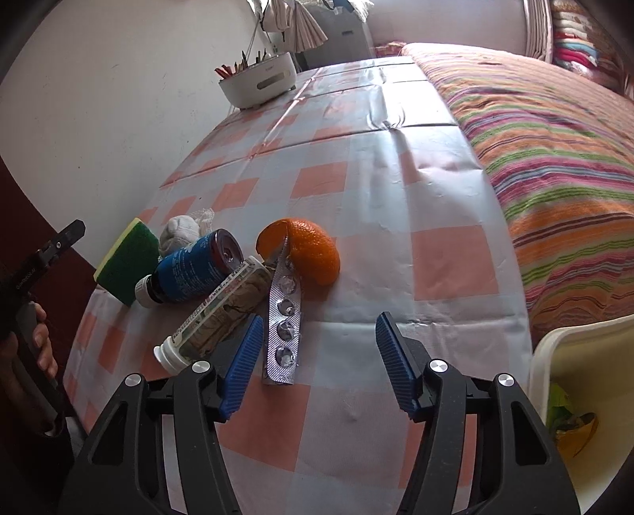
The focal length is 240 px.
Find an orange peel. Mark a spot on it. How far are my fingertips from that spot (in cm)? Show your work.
Where the fingertips would meet: pixel (320, 326), depth: about 12.9 cm
Orange peel: pixel (307, 250), depth: about 15.2 cm
Ahead = object depth - fingertip depth = 15.2 - 12.9 = 2.3 cm
Right of the fingertips: about -0.8 cm
Down from the fingertips: about -4.2 cm
Distance = sqrt(ahead^2 + right^2 + down^2) = sqrt(2.3^2 + (-0.8)^2 + (-4.2)^2) = 4.9 cm
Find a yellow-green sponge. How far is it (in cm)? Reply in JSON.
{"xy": [127, 264], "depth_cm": 21.4}
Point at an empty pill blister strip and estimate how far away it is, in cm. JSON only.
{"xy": [283, 321], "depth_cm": 13.5}
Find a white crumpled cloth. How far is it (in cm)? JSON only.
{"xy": [180, 230], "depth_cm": 20.4}
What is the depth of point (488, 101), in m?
0.267
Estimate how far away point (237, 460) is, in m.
0.107
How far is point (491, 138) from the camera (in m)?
0.223
